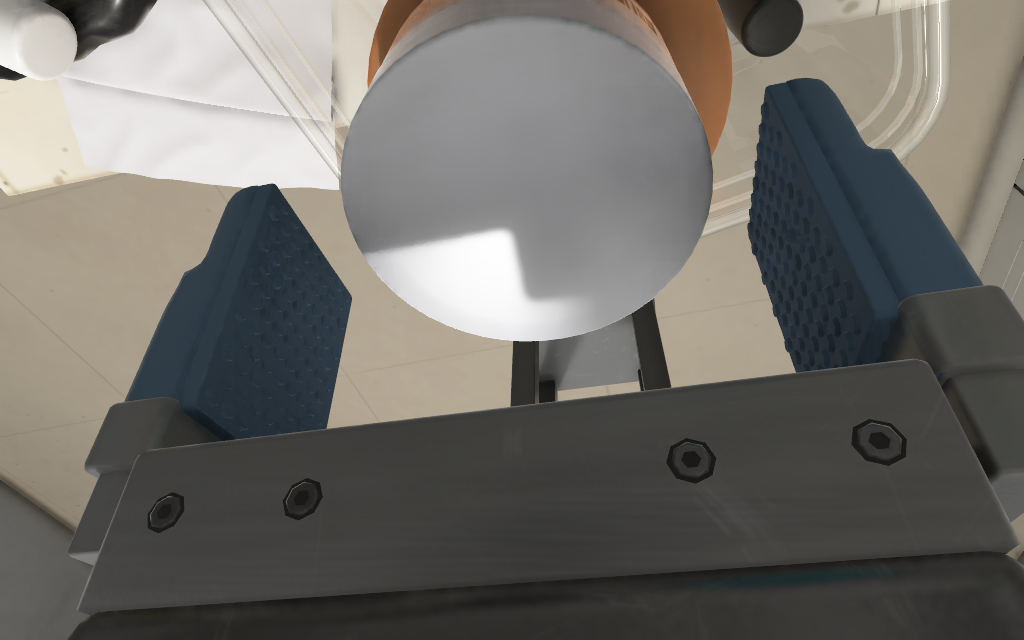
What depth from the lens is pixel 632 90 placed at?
4.21 inches

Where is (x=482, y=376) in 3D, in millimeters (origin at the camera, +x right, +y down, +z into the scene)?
(-73, 141, 1504)

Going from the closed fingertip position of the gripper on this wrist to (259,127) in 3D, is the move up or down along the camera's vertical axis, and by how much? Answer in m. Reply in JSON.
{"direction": "up", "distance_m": 0.062}

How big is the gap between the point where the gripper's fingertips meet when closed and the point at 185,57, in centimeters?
19.1

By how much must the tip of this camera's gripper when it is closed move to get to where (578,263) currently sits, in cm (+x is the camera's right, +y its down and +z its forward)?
(1.2, 1.1, 0.4)

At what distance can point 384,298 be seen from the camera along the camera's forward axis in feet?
4.391

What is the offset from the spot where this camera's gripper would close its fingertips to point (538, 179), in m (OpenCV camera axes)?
(0.003, -0.004, -0.010)

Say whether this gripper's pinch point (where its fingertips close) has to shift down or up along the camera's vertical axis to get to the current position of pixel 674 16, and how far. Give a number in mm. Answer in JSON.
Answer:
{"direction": "up", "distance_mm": 47}

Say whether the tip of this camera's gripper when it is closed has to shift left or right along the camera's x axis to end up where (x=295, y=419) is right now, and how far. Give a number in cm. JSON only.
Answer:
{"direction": "left", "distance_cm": 4.5}

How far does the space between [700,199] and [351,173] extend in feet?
0.230

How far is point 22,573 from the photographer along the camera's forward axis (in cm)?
193.2

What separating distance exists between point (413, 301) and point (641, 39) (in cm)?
7.4

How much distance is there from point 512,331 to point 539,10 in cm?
7.2

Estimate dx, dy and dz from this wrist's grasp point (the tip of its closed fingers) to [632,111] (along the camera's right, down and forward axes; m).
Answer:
(0.020, -0.014, -0.020)

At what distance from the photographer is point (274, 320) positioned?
11.5 centimetres

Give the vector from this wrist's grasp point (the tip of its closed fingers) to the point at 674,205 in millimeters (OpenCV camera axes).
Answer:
(31, 0, -6)

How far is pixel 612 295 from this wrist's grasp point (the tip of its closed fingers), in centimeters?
2.9

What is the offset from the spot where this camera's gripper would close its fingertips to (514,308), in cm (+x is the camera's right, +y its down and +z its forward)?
(-0.2, 2.1, 1.4)

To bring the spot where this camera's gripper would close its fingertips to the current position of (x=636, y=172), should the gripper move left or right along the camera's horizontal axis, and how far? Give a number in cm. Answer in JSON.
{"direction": "right", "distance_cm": 2.2}

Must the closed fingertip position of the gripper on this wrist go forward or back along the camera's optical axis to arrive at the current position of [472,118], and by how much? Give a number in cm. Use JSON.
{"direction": "back", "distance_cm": 1.8}
